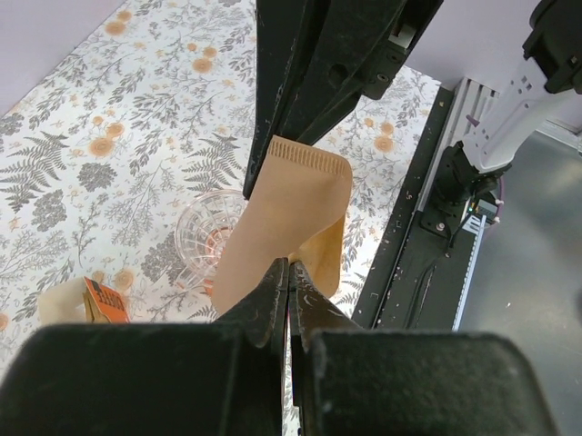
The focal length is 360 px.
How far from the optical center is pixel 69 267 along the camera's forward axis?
54.5 cm

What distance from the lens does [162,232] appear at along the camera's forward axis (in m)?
0.586

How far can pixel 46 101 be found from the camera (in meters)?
0.650

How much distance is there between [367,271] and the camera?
607 millimetres

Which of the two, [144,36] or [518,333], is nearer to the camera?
[518,333]

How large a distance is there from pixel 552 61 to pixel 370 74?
1.052 ft

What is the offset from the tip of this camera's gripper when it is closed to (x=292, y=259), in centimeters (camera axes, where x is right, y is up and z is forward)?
(0.2, 0.2, 0.8)

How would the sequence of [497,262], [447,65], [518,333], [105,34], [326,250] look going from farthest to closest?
[447,65] > [105,34] > [497,262] > [518,333] > [326,250]

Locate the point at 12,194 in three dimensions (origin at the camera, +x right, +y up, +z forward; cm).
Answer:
(-46.0, 4.4, 57.6)

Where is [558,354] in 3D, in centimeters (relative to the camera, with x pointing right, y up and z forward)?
(45.1, -22.6, 59.3)

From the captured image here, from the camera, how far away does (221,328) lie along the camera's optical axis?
0.118ft

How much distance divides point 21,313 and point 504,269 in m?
0.795

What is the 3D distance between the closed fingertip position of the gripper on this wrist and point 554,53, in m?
0.378

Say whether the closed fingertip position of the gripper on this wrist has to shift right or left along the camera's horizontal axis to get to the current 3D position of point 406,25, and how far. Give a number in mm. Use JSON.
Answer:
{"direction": "right", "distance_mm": 49}

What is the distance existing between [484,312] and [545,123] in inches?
18.86

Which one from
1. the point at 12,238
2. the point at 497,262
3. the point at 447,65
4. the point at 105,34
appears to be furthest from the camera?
the point at 447,65

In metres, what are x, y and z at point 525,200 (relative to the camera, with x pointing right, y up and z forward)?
(0.469, 0.042, 0.707)

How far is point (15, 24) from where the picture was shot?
57.5cm

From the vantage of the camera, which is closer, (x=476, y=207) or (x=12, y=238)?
(x=12, y=238)

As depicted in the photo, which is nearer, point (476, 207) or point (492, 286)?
point (492, 286)

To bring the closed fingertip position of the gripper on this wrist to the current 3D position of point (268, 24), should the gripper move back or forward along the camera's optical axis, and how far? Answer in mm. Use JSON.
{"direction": "back", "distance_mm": 22}

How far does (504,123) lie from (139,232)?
1.839 feet

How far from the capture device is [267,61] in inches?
5.41

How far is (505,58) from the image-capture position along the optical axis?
29.15 inches

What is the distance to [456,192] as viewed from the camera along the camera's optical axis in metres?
0.636

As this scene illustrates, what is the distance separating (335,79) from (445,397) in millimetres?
125

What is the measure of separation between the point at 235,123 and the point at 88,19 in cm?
36.8
